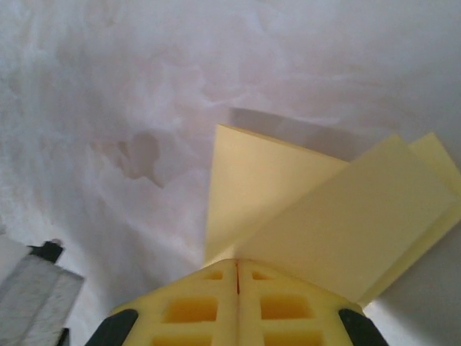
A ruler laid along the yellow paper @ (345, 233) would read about 0.040 metres.
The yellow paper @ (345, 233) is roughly 0.024 metres across.
